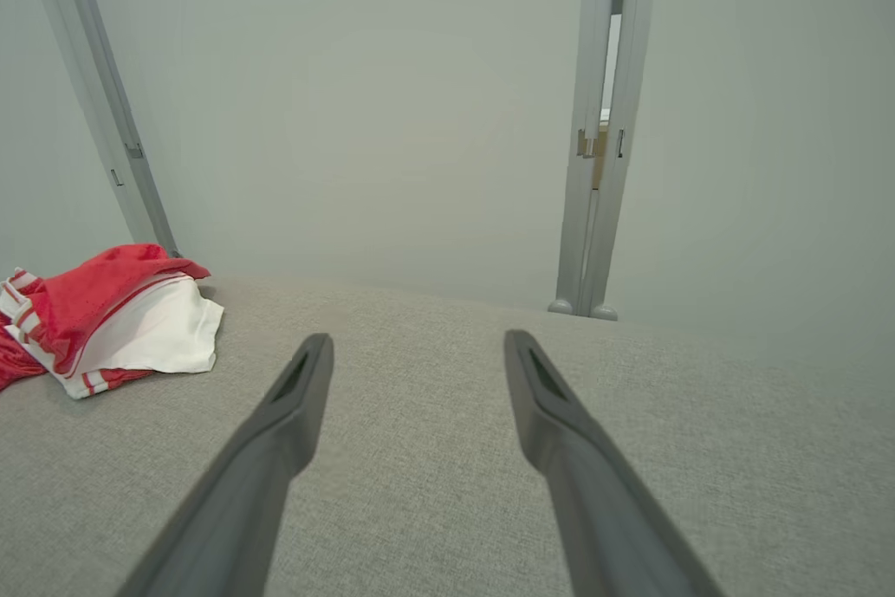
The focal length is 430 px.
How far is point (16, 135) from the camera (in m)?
0.755
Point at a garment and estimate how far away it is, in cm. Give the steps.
Position in the image: (104, 323)
Edges: (67, 272), (93, 394)
Size in pixels = sqrt((93 - 67)**2 + (394 - 272)**2) = 125 px
Actual size ~ 10.3 cm
Distance from the camera = focal length * actual size / size in pixels = 430 * 10.3 / 125 = 35.4 cm
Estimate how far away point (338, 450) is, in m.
0.271
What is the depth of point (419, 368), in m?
0.339
